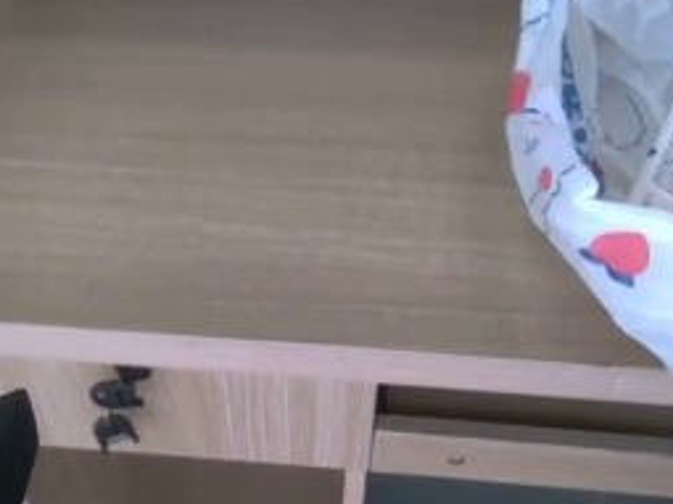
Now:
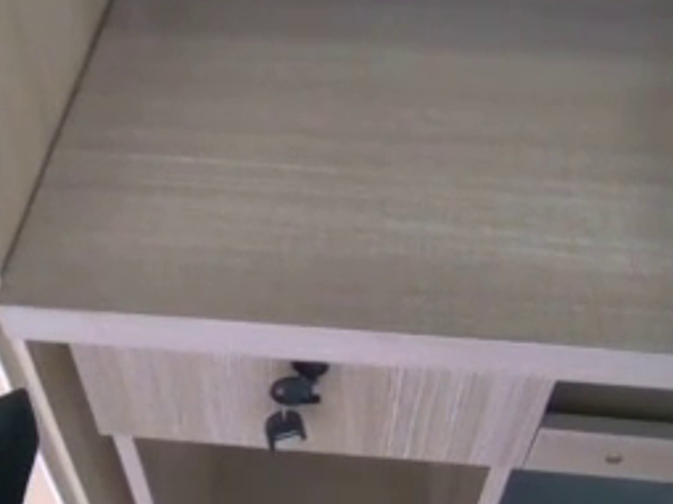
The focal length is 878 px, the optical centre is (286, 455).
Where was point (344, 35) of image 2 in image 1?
[196, 37]
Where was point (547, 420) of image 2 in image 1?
[381, 423]
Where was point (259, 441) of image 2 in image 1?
[95, 444]
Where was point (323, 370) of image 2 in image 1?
[146, 374]
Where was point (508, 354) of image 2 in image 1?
[319, 357]
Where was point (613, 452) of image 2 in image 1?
[455, 454]
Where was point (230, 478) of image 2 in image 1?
[139, 483]
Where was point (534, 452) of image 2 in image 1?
[376, 454]
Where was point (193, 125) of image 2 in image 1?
[31, 128]
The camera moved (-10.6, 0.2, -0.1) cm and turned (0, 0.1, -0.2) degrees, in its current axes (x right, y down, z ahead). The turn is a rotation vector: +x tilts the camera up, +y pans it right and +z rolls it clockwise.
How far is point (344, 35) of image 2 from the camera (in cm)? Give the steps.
In image 1: (196, 37)
Lens distortion: small
With the camera's turn undone = (196, 37) rotated by (0, -0.1, 0.2) degrees = (196, 37)
Shift in x = 196 - 344 = -148 px
Pixels from centre = 196 - 286 = -90 px
Depth = (focal length * move right - pixels from centre * move ahead) / shift = (878 * (-10.6) - (-90) * (-0.1)) / (-148) = (-9306.8 - 9) / (-148) = -9315.8 / (-148) = 62.9 cm
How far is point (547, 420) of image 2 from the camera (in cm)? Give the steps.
In image 1: (381, 423)
Lens distortion: small
With the camera's turn undone = (381, 423) rotated by (0, -0.1, 0.2) degrees = (380, 423)
Shift in x = 380 - 547 = -167 px
Pixels from centre = 380 - 286 = 94 px
Depth = (focal length * move right - pixels from centre * move ahead) / shift = (878 * (-10.6) - 94 * (-0.1)) / (-167) = (-9306.8 - (-9.4)) / (-167) = -9297.4 / (-167) = 55.7 cm
